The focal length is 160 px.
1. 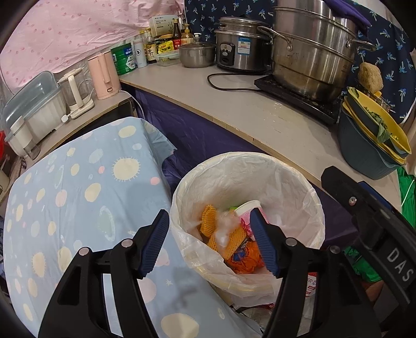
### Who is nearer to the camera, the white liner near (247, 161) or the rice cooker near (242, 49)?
The white liner is closest.

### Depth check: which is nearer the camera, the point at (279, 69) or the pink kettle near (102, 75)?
The point at (279, 69) is nearer.

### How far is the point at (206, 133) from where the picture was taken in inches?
Estimated at 22.1 inches.

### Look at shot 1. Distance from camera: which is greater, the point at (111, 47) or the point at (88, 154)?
The point at (111, 47) is more distant.

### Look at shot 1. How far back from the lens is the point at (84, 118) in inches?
Estimated at 20.8 inches.

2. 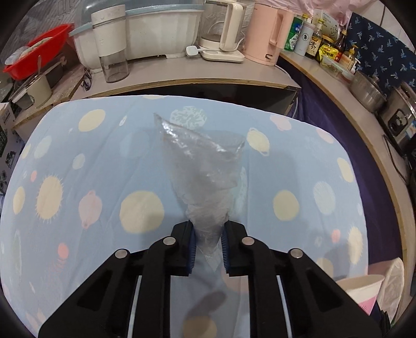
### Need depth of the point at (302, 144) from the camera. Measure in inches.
It's roughly 8.6 inches from the lens.

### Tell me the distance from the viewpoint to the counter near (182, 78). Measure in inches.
I'd estimate 13.2 inches.

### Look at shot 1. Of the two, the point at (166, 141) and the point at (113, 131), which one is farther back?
The point at (166, 141) is deeper.

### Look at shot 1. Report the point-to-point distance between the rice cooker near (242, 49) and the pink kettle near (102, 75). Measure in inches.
Estimated: 24.9 inches.

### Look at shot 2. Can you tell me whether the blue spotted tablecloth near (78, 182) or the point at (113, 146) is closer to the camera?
It's the blue spotted tablecloth near (78, 182).

